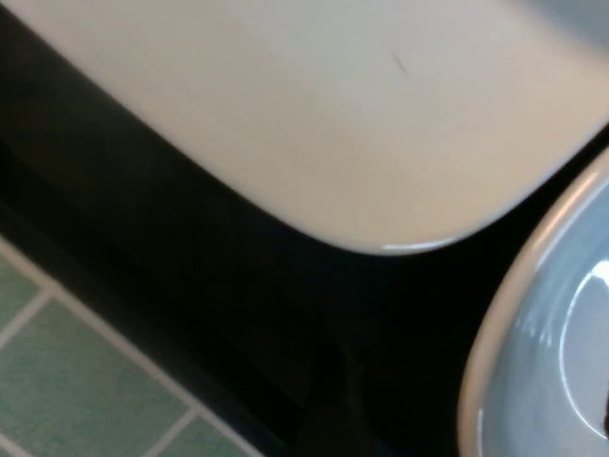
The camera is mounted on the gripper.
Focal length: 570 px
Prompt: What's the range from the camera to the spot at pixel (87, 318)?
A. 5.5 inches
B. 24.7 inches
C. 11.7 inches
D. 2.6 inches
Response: A

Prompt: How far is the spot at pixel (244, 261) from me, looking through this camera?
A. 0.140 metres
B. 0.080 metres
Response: A

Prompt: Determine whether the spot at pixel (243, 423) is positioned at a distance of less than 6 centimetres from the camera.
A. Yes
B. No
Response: B

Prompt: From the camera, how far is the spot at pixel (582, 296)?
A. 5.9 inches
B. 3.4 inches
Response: A

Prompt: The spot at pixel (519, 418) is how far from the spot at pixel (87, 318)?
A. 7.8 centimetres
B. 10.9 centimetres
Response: B

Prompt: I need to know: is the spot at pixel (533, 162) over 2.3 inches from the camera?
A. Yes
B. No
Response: A

